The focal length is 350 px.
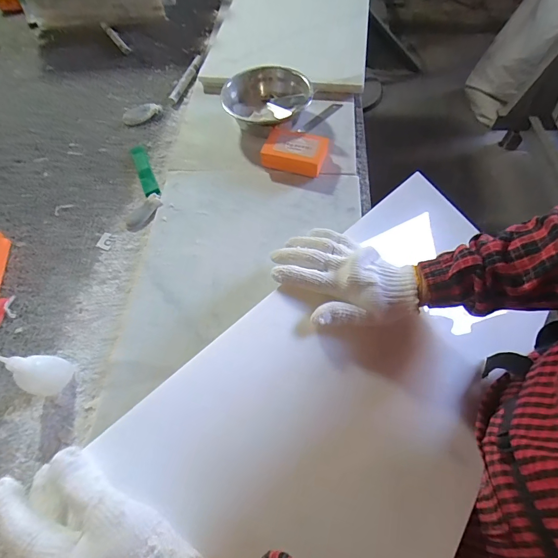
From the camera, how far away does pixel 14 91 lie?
0.735 m

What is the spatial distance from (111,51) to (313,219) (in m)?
0.683

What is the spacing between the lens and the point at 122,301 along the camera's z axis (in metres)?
0.464

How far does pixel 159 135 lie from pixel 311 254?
0.410 metres

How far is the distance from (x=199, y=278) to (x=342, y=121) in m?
0.378

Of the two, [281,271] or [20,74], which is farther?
[20,74]

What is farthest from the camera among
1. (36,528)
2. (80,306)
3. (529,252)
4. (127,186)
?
(127,186)

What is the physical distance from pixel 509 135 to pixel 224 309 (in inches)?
66.18

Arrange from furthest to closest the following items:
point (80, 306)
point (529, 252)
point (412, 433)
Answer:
point (80, 306) > point (412, 433) > point (529, 252)

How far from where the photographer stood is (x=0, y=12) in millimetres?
906

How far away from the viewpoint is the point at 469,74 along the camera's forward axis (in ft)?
5.356

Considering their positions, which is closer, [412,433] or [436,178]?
[412,433]

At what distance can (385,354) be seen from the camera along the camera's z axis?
0.399m

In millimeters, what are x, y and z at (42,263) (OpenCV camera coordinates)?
(-341, -22, 506)

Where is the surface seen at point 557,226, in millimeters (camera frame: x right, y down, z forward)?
(264, -50, 333)

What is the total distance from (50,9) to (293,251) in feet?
3.042

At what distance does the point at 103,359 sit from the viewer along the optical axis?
427 mm

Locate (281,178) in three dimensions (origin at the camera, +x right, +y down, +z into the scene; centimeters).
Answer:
(0.4, -15.8, 55.3)

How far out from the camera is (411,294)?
389mm

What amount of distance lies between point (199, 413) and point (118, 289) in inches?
9.36

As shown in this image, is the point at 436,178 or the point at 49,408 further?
the point at 436,178

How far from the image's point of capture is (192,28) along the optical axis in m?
0.850

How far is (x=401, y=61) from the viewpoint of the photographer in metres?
2.092
